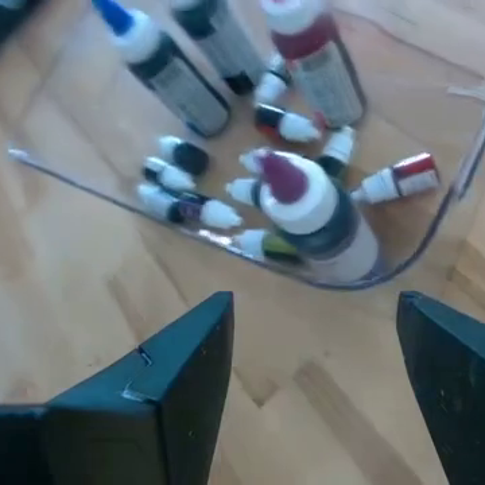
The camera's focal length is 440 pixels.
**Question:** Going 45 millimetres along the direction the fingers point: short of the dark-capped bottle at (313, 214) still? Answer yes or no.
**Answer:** yes

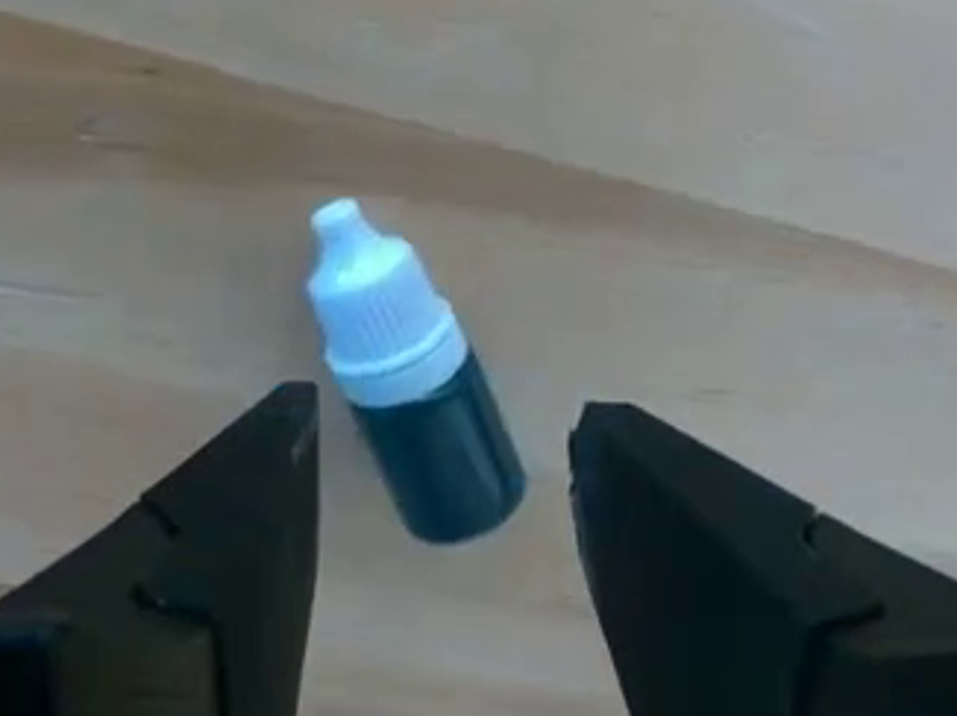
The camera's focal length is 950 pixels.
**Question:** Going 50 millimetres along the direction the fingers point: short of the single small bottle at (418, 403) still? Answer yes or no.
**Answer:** no

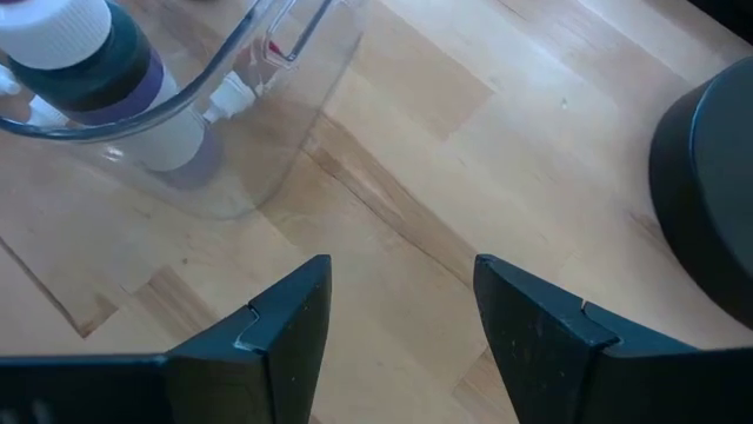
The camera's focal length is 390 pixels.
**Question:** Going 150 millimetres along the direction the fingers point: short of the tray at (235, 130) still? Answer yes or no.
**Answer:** no

